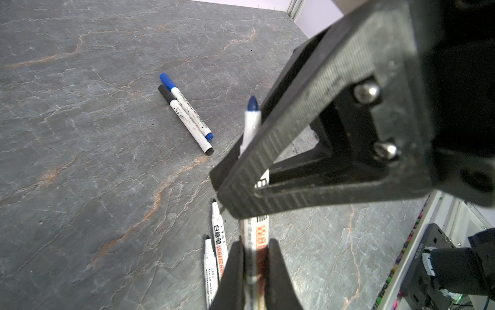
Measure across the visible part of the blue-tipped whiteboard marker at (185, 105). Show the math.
Real span ≈ 14.0 cm
Edges: (161, 74), (211, 138)
Span in pixels = √((211 − 161)² + (138 − 74)²) = 81 px
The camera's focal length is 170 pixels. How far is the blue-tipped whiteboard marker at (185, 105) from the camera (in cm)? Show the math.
Depth = focal length × real span ÷ span in pixels = 170 × 14.0 ÷ 81 = 29.4 cm
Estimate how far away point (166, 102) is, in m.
0.288
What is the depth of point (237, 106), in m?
0.340
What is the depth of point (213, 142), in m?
0.285
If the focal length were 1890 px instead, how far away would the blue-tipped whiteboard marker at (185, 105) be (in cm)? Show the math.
Depth = focal length × real span ÷ span in pixels = 1890 × 14.0 ÷ 81 = 326.7 cm
